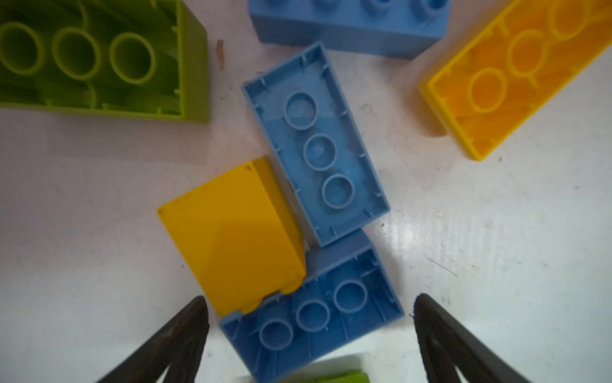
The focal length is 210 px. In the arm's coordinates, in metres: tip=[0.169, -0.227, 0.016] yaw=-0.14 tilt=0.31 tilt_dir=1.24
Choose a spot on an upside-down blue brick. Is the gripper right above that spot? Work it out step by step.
Upside-down blue brick: at (331, 318)
Spot straight below the gripper: (306, 311)
Offset right in the image ≈ 0.011 m
Offset up in the image ≈ 0.001 m
Image right, in the arm's axes = (cos(yaw), sin(yaw)) = (cos(-0.14), sin(-0.14)) = (0.990, -0.140)
Image up, in the arm's axes = (-sin(yaw), cos(yaw)) = (0.140, 0.990)
Move = offset right × image right + offset up × image up = 0.011 × (0.990, -0.140) + 0.001 × (0.140, 0.990) = (0.011, -0.001) m
New position = tip + move = (0.169, -0.227) + (0.011, -0.001) = (0.180, -0.228) m
Length of the move = √(0.011² + (-0.001)²) = 0.011 m
Lined up (within 0.02 m)? 0.011 < 0.02, so yes
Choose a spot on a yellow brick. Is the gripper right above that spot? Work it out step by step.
Yellow brick: at (232, 232)
Spot straight below the gripper: (306, 311)
Offset right in the image ≈ -0.023 m
Offset up in the image ≈ 0.042 m
Image right, in the arm's axes = (cos(yaw), sin(yaw)) = (cos(-0.14), sin(-0.14)) = (0.990, -0.140)
Image up, in the arm's axes = (-sin(yaw), cos(yaw)) = (0.140, 0.990)
Move = offset right × image right + offset up × image up = -0.023 × (0.990, -0.140) + 0.042 × (0.140, 0.990) = (-0.017, 0.045) m
New position = tip + move = (0.169, -0.227) + (-0.017, 0.045) = (0.152, -0.182) m
Length of the move = √((-0.017)² + 0.045²) = 0.048 m
Lined up (within 0.02 m)? 0.048 ≥ 0.02, so no
